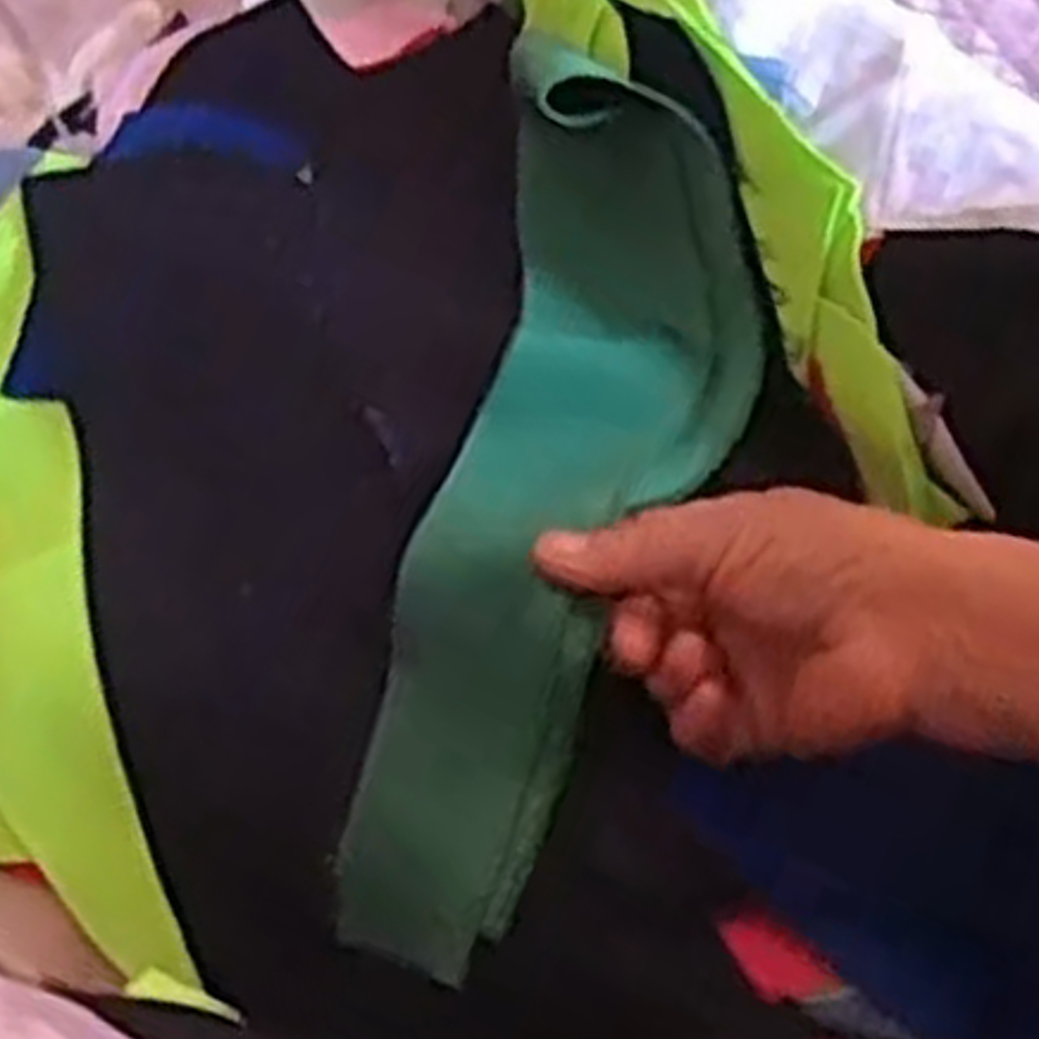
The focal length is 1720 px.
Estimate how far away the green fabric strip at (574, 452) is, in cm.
52.1
